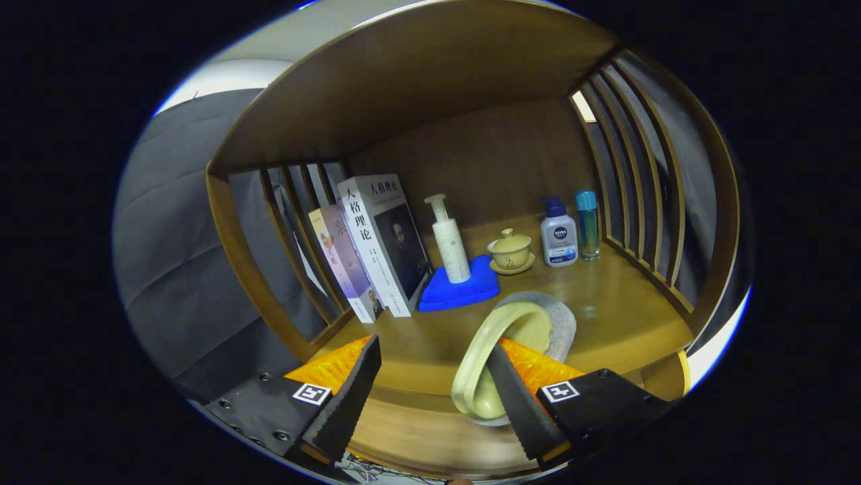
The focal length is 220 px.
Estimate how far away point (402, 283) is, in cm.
35.1
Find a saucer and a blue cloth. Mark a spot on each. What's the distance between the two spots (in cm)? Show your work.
Saucer: pixel (530, 260), depth ~ 38.5 cm
Blue cloth: pixel (444, 295), depth ~ 35.1 cm
Gap across the image ~ 17.4 cm
Depth gap = 38.5 - 35.1 = 3.4 cm
Distance = sqrt(gap across the image**2 + depth gap**2) = sqrt(17.4**2 + 3.4**2) = 17.7 cm
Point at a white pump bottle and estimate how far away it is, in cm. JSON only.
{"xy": [446, 233], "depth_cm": 37.2}
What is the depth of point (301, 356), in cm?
26.7
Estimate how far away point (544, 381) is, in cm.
7.6
